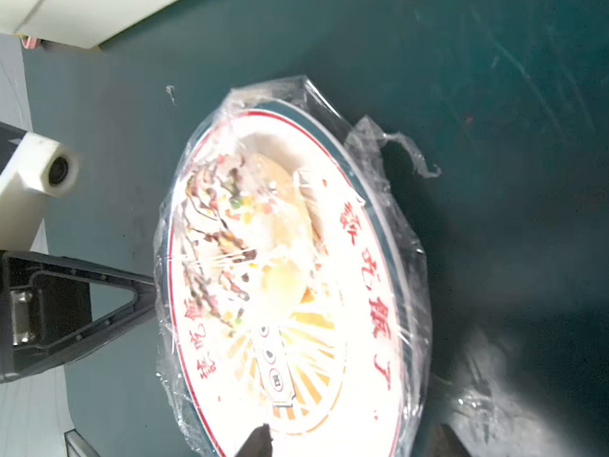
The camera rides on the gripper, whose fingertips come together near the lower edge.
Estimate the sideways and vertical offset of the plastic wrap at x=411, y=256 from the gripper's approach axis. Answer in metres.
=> Shift 0.019 metres right and 0.034 metres up.
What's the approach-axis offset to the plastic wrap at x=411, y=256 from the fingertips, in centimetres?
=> It's 4.1 centimetres.
